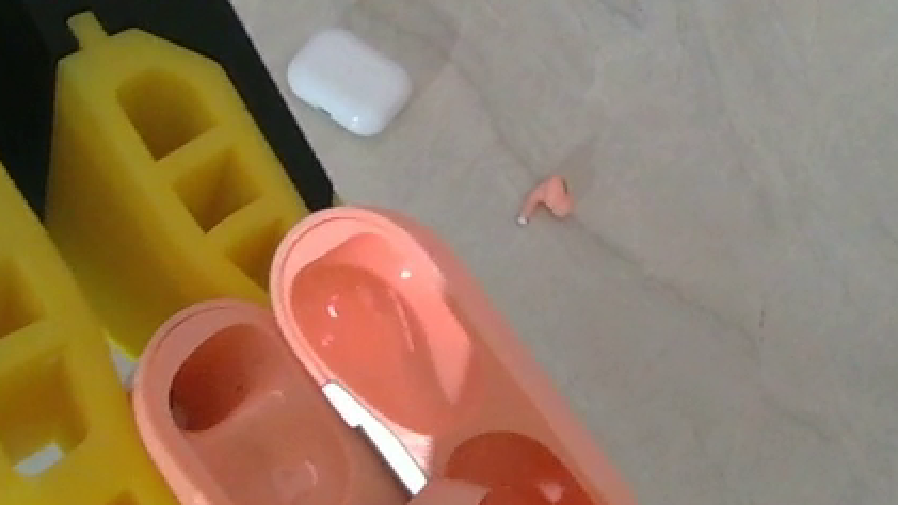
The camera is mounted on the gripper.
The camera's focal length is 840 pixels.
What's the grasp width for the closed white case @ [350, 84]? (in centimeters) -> roughly 4.1 centimeters
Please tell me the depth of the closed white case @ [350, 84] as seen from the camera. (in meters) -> roughly 0.421 meters
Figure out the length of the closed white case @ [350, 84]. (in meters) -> roughly 0.059 meters
